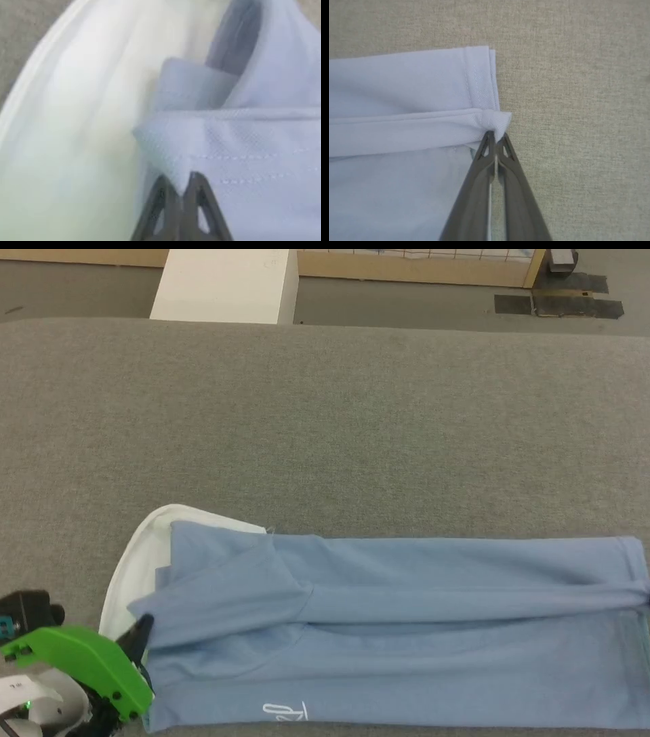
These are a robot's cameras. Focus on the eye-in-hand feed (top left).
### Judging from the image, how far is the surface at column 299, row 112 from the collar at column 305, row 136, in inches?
Around 0.4 in, point to point.

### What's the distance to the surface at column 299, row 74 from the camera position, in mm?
Approximately 153 mm.

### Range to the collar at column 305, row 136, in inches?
Around 5.4 in.

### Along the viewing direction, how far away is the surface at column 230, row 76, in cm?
The depth is 15.0 cm.

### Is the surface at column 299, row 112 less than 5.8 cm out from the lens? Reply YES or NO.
NO

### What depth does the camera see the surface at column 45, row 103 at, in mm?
134 mm or so.

